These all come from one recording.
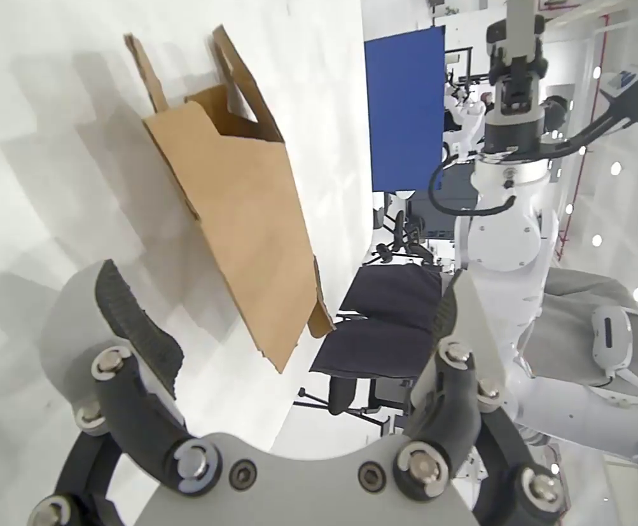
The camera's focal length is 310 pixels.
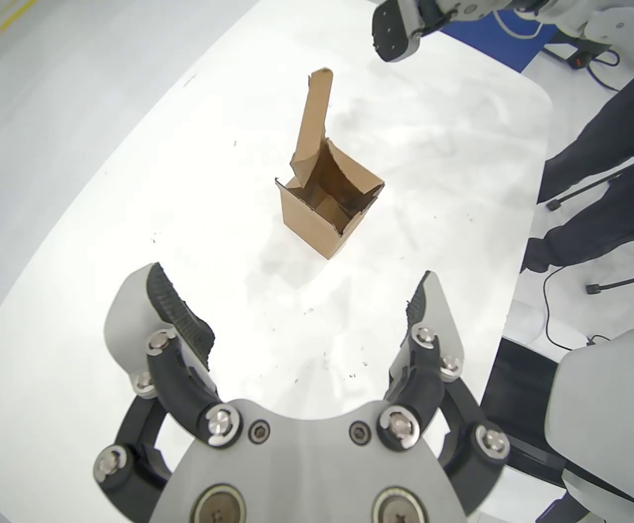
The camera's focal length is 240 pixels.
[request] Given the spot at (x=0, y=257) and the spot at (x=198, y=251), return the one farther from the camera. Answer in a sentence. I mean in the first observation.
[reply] Of the two, the spot at (x=0, y=257) and the spot at (x=198, y=251), the farther is the spot at (x=198, y=251).
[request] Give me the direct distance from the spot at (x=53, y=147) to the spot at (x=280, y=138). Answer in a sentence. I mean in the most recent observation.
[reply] The straight-line distance between the spot at (x=53, y=147) and the spot at (x=280, y=138) is 1.39 m.
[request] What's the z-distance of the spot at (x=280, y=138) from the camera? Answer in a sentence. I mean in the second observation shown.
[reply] The depth of the spot at (x=280, y=138) is 0.35 m.
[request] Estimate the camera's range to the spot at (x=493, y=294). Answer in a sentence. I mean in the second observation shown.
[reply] The spot at (x=493, y=294) is at a depth of 0.31 m.
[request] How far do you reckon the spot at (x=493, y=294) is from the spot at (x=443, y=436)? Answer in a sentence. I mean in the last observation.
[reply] The estimated distance from the spot at (x=443, y=436) to the spot at (x=493, y=294) is 0.19 m.
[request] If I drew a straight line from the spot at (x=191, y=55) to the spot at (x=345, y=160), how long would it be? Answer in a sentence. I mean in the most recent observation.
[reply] From the spot at (x=191, y=55) to the spot at (x=345, y=160) it is 1.55 m.
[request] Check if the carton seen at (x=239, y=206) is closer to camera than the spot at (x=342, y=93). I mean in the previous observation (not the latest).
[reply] yes
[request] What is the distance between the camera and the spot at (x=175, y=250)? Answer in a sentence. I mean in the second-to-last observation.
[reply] As far as I can tell, the spot at (x=175, y=250) is 0.17 m from the camera.
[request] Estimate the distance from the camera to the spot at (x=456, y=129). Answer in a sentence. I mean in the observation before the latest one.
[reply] The spot at (x=456, y=129) appears at a camera distance of 2.18 m.
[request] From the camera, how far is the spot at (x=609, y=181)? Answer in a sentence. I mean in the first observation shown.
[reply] Along the camera's viewing axis, the spot at (x=609, y=181) is 5.48 m out.
